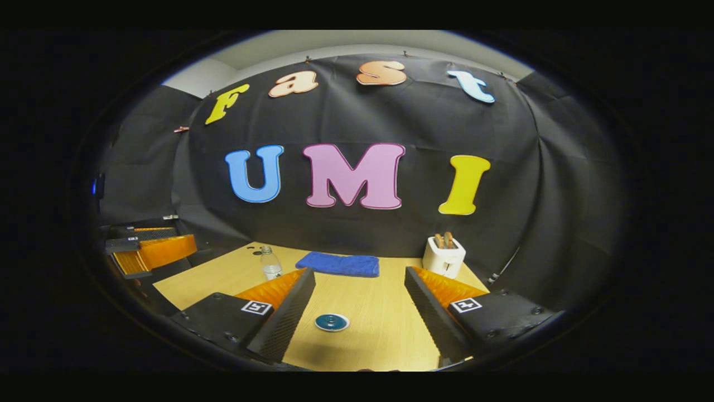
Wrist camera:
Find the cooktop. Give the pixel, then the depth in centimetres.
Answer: No cooktop visible
